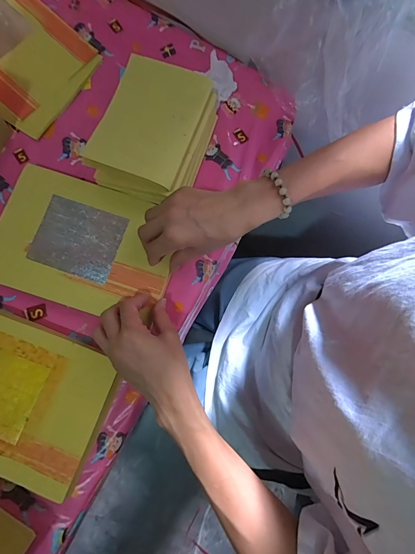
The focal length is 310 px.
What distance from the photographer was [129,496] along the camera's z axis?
101.6 cm

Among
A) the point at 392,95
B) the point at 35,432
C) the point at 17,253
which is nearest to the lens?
the point at 35,432

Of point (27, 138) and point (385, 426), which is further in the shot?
point (27, 138)

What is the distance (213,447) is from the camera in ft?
0.981

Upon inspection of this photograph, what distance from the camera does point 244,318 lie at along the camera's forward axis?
1.841 ft

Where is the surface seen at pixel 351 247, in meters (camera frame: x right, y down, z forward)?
(0.406, -0.084, 0.868)

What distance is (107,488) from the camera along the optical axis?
1011mm

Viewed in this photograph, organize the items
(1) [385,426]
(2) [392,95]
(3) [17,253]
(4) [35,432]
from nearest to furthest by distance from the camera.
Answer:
(1) [385,426] < (4) [35,432] < (3) [17,253] < (2) [392,95]

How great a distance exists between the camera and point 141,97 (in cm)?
37.5

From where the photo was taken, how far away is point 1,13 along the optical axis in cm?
46.9

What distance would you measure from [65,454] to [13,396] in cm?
9.1

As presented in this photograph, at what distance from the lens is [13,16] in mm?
465

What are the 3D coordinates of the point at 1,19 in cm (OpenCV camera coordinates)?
(-31.2, -39.0, 46.8)

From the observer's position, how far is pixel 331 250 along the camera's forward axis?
0.886m

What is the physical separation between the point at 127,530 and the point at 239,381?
0.878m

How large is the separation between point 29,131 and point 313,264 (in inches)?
19.26

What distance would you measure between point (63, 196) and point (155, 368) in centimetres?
25.9

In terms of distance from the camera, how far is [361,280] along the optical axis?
301 mm

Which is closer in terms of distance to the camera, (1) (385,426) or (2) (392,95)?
(1) (385,426)

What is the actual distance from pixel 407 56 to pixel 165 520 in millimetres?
1322

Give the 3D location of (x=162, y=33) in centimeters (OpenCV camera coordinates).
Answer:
(-6.9, -37.4, 47.5)

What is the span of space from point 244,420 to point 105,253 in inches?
13.04
